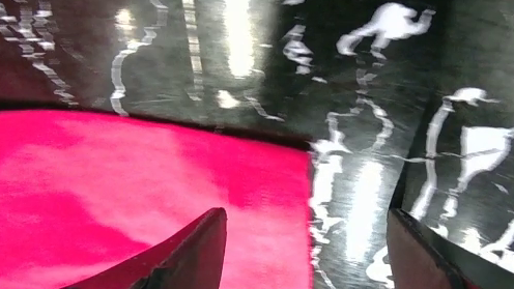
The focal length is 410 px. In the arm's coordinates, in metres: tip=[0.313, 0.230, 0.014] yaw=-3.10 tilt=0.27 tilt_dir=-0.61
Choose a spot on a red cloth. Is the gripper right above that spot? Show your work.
Red cloth: at (79, 191)
Where the gripper would land: (308, 207)
Error right in the picture ≈ -0.092 m
Error up in the picture ≈ -0.001 m
Picture right, in the arm's axes = (cos(yaw), sin(yaw)) = (cos(-3.10), sin(-3.10)) = (-0.999, -0.042)
Picture up, in the arm's axes = (-sin(yaw), cos(yaw)) = (0.042, -0.999)
Move = error right * picture right + error up * picture up = -0.092 * (-0.999, -0.042) + (-0.001) * (0.042, -0.999) = (0.092, 0.005) m
Target = tip + move = (0.313, 0.230) + (0.092, 0.005) = (0.405, 0.235) m
Length of the move = sqrt(0.092^2 + 0.005^2) = 0.092 m
Lined up (within 0.02 m)? 0.092 >= 0.02, so no
